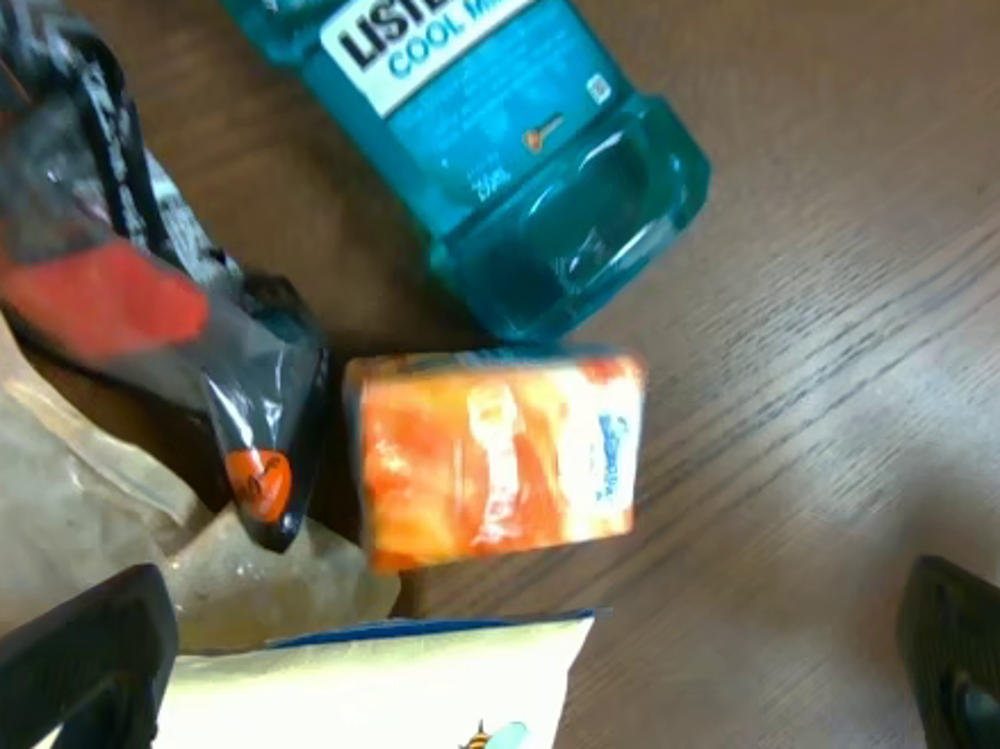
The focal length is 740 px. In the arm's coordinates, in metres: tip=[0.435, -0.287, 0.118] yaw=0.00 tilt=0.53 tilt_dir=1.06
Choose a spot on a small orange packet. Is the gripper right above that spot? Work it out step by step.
Small orange packet: at (497, 431)
Going straight down, the gripper lands at: (433, 473)
Error right in the picture ~ 0.016 m
Error up in the picture ~ 0.010 m
Picture right, in the arm's axes = (cos(yaw), sin(yaw)) = (cos(0.00), sin(0.00)) = (1.000, 0.000)
Picture up, in the arm's axes = (-sin(yaw), cos(yaw)) = (0.000, 1.000)
Move = error right * picture right + error up * picture up = 0.016 * (1.000, 0.000) + 0.010 * (0.000, 1.000) = (0.016, 0.010) m
New position = tip + move = (0.435, -0.287) + (0.016, 0.010) = (0.451, -0.277) m
Distance to move = sqrt(0.016**2 + 0.010**2) = 0.019 m
Lined up (within 0.02 m)? 0.019 < 0.02, so yes
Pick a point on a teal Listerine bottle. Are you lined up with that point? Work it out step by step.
Teal Listerine bottle: at (543, 165)
Going straight down, the gripper lands at: (433, 473)
Error right in the picture ~ 0.025 m
Error up in the picture ~ 0.078 m
Picture right, in the arm's axes = (cos(yaw), sin(yaw)) = (cos(0.00), sin(0.00)) = (1.000, 0.000)
Picture up, in the arm's axes = (-sin(yaw), cos(yaw)) = (0.000, 1.000)
Move = error right * picture right + error up * picture up = 0.025 * (1.000, 0.000) + 0.078 * (0.000, 1.000) = (0.025, 0.078) m
New position = tip + move = (0.435, -0.287) + (0.025, 0.078) = (0.460, -0.209) m
Distance to move = sqrt(0.025**2 + 0.078**2) = 0.082 m
Lined up (within 0.02 m)? 0.082 >= 0.02, so no
